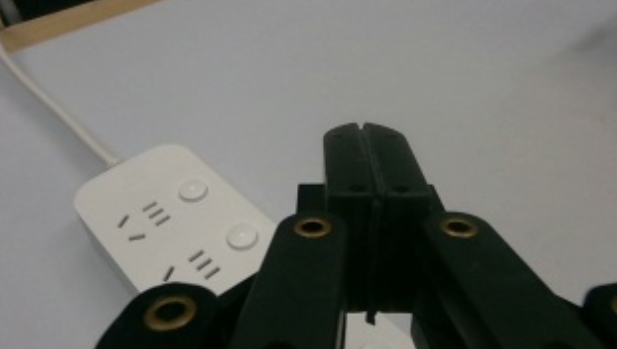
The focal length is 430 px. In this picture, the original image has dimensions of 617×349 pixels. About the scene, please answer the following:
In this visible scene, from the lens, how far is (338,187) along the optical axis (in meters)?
0.088

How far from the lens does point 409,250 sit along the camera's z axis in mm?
86

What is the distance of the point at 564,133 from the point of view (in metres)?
0.309

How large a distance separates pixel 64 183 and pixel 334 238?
26.6 centimetres

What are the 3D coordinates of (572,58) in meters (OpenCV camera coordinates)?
(0.243, -0.107, 0.383)

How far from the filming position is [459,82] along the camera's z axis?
0.360 meters

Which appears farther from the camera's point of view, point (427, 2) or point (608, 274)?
point (427, 2)

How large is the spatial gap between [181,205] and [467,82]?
258 millimetres

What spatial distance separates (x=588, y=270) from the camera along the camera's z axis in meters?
0.226

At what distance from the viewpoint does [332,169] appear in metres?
0.095

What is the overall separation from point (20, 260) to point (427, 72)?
0.322m

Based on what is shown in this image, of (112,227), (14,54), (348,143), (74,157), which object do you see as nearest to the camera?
(348,143)

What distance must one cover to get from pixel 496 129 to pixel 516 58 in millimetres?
115

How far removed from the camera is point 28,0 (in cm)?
190.6

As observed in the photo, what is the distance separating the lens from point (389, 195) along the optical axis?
8.4 cm

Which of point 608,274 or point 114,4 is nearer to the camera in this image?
point 608,274

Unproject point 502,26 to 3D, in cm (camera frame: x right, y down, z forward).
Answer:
(19.8, -15.1, 42.9)
